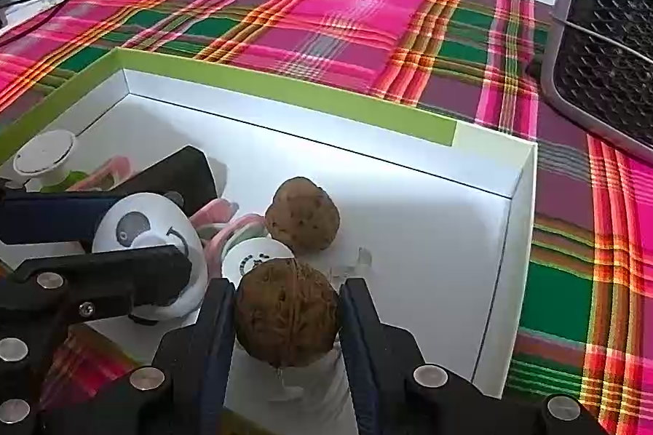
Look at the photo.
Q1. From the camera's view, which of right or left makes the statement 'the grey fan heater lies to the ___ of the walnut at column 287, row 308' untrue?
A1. Left.

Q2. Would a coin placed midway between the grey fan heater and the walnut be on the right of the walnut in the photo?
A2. Yes.

